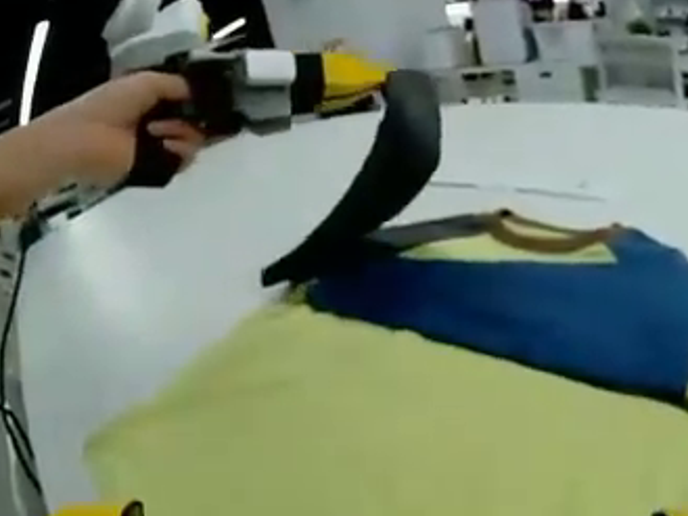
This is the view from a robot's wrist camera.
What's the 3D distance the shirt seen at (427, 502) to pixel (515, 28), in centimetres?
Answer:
260.0 cm
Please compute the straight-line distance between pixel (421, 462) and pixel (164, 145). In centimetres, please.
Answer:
23.7 cm
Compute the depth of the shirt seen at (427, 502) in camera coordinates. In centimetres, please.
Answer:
18.2 cm
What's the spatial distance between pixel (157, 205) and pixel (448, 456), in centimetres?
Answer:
106.2 cm
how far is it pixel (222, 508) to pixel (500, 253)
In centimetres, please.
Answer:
29.3 cm
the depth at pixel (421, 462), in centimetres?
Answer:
20.5 cm
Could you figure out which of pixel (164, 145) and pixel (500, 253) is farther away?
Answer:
pixel (500, 253)
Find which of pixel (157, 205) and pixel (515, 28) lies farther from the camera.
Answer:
pixel (515, 28)
